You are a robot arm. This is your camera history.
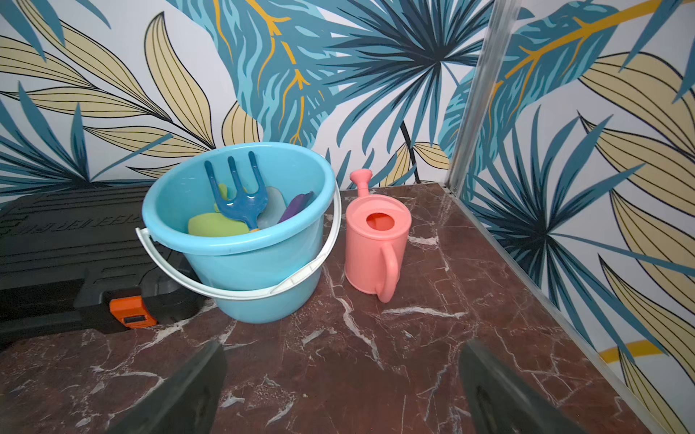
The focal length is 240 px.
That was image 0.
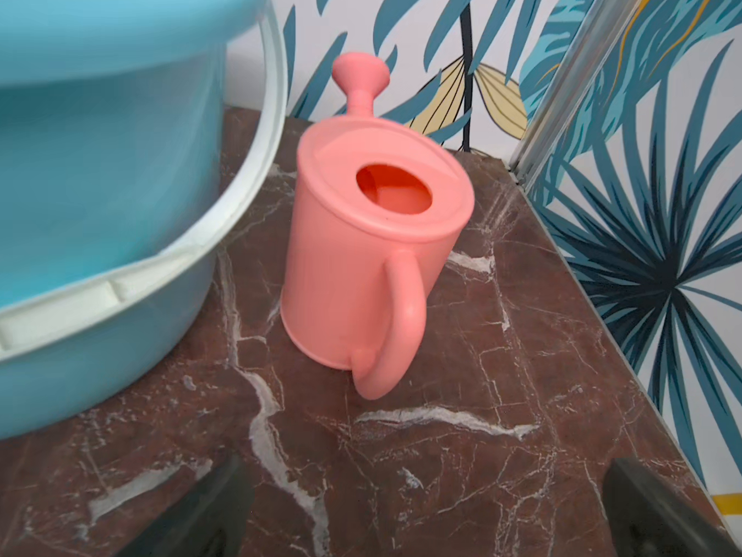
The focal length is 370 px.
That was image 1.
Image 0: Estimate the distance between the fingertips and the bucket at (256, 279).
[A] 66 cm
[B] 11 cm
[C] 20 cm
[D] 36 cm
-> [C] 20 cm
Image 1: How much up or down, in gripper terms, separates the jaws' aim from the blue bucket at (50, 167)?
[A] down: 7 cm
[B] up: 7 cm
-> [B] up: 7 cm
